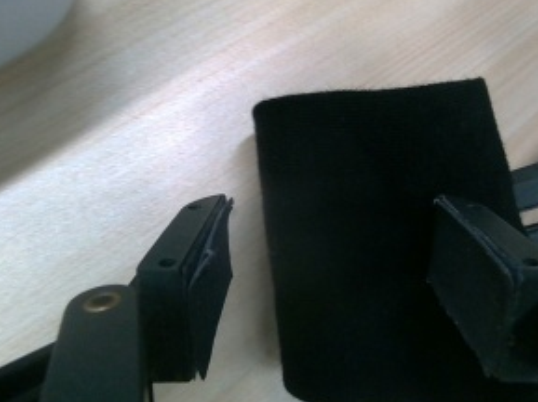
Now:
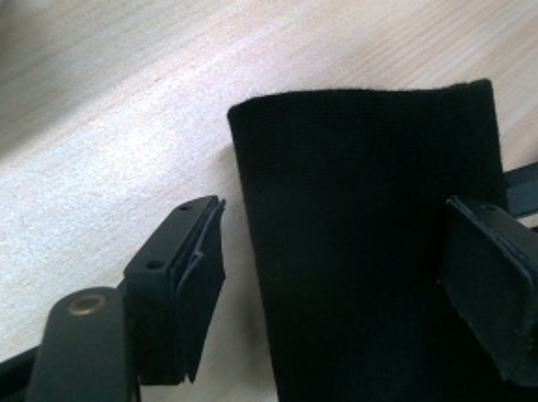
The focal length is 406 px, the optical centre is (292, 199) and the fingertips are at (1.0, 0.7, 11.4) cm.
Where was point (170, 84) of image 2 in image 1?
[211, 84]
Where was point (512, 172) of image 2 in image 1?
[516, 171]
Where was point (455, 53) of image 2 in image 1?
[464, 63]
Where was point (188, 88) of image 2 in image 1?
[228, 88]
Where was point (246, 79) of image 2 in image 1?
[279, 81]
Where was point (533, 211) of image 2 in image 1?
[534, 205]
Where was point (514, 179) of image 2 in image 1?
[518, 177]
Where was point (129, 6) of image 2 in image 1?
[176, 13]
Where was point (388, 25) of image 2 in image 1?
[405, 36]
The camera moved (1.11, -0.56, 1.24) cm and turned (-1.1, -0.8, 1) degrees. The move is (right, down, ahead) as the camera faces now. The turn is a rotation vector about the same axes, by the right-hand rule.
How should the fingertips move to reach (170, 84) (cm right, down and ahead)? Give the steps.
Match in image 1: (211, 84)
Lens distortion: small
With the camera's turn undone = (211, 84) rotated by (1.1, 0.8, -1) degrees = (214, 77)
Parallax in x = 214 - 170 = 44 px
Pixels from centre = 214 - 292 = -78 px
Depth = (focal length · move right - pixels from centre · move ahead) / parallax = (406 · 1.11 - (-78) · 1.24) / 44 = (450.66 - (-96.72)) / 44 = 547.38 / 44 = 12.4 cm
Right of the camera = (x - centre x) · depth / focal length = (170 - 292) · 12.4 / 406 = -3.7 cm
Down from the camera = (y - centre y) · depth / focal length = (84 - 199) · 12.4 / 406 = -3.5 cm
From the fingertips = (right, down, depth) - fingertips = (-3.7, -3.5, 12.4) - (1.0, 0.7, 11.4) = (-4.7, -4.2, 1.0) cm
If I closed now, would that point be between the fingertips? no
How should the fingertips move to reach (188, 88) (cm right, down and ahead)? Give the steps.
Match in image 1: (228, 88)
Lens distortion: small
With the camera's turn undone = (228, 88) rotated by (1.1, 0.8, -1) degrees = (231, 81)
Parallax in x = 231 - 188 = 43 px
Pixels from centre = 231 - 292 = -61 px
Depth = (focal length · move right - pixels from centre · move ahead) / parallax = (406 · 1.11 - (-61) · 1.24) / 43 = (450.66 - (-75.64)) / 43 = 526.3 / 43 = 12.2 cm
Right of the camera = (x - centre x) · depth / focal length = (188 - 292) · 12.2 / 406 = -3.1 cm
Down from the camera = (y - centre y) · depth / focal length = (88 - 199) · 12.2 / 406 = -3.3 cm
From the fingertips = (right, down, depth) - fingertips = (-3.1, -3.3, 12.2) - (1.0, 0.7, 11.4) = (-4.1, -4.0, 0.8) cm
If I closed now, would that point be between the fingertips? no
